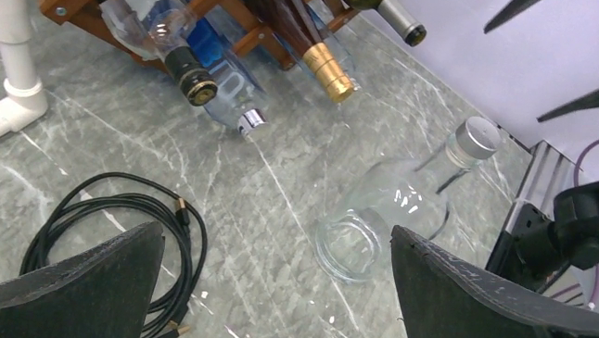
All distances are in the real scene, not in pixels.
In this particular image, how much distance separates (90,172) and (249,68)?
0.916 ft

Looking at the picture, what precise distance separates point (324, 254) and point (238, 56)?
275mm

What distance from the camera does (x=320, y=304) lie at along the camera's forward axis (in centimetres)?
44.2

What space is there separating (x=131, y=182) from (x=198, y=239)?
9.9cm

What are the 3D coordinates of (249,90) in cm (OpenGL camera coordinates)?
(-5.5, 8.6, -44.5)

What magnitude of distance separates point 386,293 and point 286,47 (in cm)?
35.8

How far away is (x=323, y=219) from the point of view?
504 millimetres

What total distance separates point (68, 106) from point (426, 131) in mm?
523

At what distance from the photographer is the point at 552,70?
0.700 m

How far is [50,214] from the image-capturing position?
0.393 meters

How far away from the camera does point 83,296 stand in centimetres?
9.2

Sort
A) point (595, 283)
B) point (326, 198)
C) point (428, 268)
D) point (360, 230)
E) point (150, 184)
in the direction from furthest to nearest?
point (595, 283) > point (326, 198) > point (150, 184) > point (360, 230) > point (428, 268)

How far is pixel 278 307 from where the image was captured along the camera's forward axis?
1.388ft

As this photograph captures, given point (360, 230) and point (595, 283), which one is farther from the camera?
point (595, 283)

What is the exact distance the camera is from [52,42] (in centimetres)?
50.5

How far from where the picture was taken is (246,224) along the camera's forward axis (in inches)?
18.23

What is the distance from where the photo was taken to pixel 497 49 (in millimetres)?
729

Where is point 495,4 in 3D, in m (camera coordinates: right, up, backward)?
(0.332, 0.279, -0.691)

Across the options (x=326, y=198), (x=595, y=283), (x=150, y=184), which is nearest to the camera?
(x=150, y=184)

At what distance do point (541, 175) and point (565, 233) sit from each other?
255mm

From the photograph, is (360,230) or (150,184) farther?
(150,184)

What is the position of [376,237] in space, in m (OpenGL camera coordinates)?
(0.076, -0.068, -0.392)

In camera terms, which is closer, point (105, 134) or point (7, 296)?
point (7, 296)
